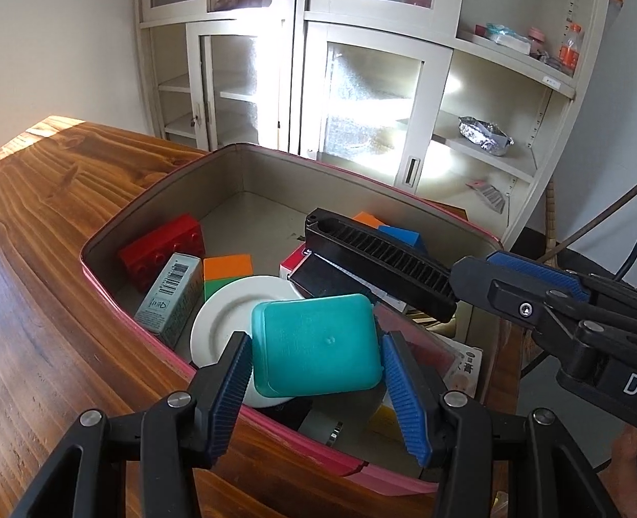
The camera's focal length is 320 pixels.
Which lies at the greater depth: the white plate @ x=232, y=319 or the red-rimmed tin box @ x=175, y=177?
the red-rimmed tin box
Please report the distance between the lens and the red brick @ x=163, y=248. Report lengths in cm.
20.0 cm
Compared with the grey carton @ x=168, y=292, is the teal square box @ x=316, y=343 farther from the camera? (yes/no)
no
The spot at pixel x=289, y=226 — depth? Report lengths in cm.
27.2 cm
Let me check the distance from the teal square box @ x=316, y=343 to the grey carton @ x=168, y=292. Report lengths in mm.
114 mm
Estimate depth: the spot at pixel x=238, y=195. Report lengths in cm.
29.7 cm
